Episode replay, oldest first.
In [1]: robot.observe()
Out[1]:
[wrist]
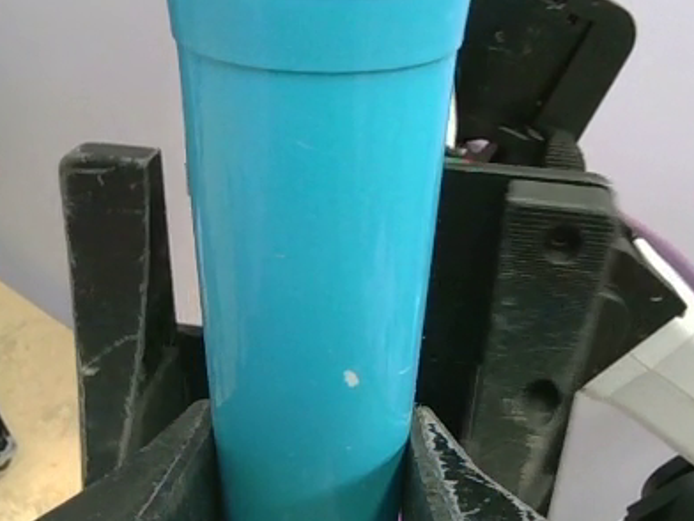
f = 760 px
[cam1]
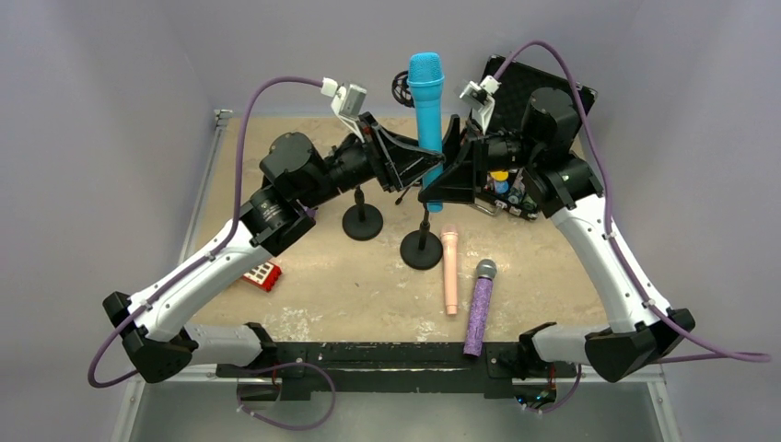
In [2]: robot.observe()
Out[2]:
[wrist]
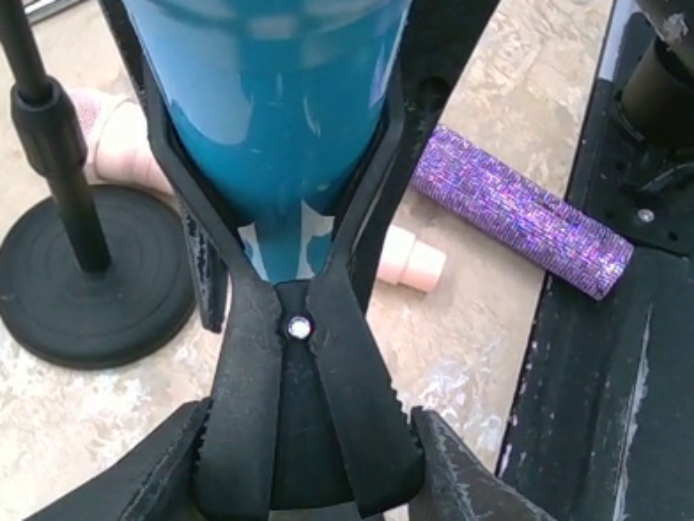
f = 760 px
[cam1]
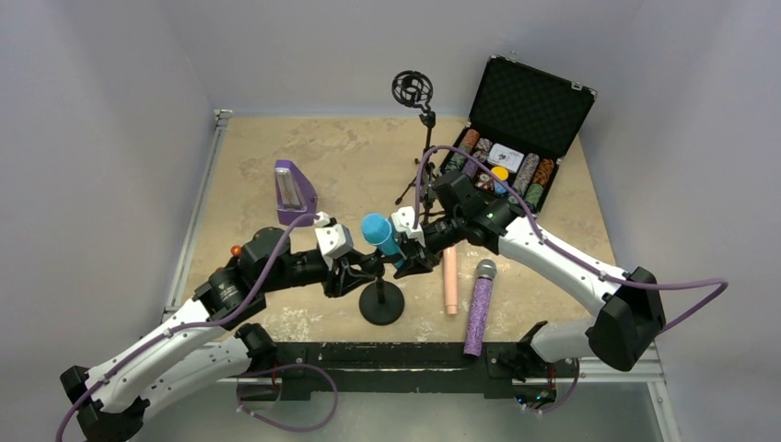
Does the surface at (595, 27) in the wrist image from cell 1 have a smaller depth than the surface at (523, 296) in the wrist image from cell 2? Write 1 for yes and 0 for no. 1
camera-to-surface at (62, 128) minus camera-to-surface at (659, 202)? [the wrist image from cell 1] 5.5 inches
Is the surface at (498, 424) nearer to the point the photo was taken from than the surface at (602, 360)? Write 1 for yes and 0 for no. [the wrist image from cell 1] 1
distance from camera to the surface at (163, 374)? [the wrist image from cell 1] 6.6 inches
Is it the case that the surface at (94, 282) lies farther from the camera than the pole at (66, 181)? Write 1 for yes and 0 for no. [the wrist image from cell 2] 1
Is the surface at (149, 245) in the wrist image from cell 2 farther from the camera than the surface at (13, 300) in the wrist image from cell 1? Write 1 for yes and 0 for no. 0
